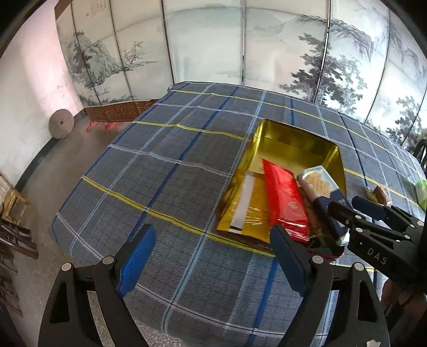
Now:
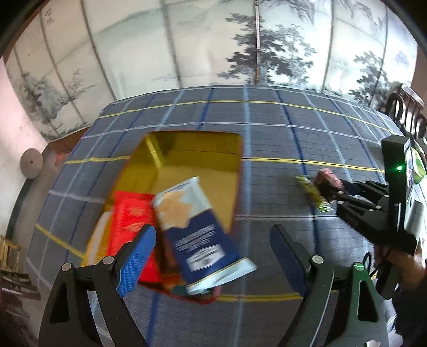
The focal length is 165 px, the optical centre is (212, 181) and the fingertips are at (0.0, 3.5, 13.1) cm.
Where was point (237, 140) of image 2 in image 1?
[335, 148]
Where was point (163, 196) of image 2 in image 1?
[307, 172]
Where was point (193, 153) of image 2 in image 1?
[285, 147]
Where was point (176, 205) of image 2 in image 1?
[318, 181]
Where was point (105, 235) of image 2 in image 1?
[253, 195]
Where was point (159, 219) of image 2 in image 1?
[309, 189]
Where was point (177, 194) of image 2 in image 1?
[317, 174]
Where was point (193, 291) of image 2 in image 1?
[341, 243]
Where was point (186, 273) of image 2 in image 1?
[337, 229]
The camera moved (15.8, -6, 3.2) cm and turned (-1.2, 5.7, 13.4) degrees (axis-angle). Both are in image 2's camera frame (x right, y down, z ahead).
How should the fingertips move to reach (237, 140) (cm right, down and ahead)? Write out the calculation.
Match in image 1: (335, 148)
Lens distortion: too large to triangulate
Estimated depth ~ 25.3 cm
Right of the camera ~ 3.9 cm
Down from the camera ~ -6.5 cm
Offset = (right, down, depth) - fingertips = (3.9, -6.5, 25.3) - (0.0, 3.5, 13.1) = (3.9, -10.0, 12.2) cm
Between the fingers? no
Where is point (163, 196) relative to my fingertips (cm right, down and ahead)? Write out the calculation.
Match in image 1: (307, 172)
Lens distortion: too large to triangulate
Estimated depth ~ 17.6 cm
Right of the camera ~ -5.5 cm
Down from the camera ~ 1.7 cm
Offset = (right, down, depth) - fingertips = (-5.5, 1.7, 17.6) - (0.0, 3.5, 13.1) = (-5.5, -1.8, 4.5) cm
Between the fingers? no
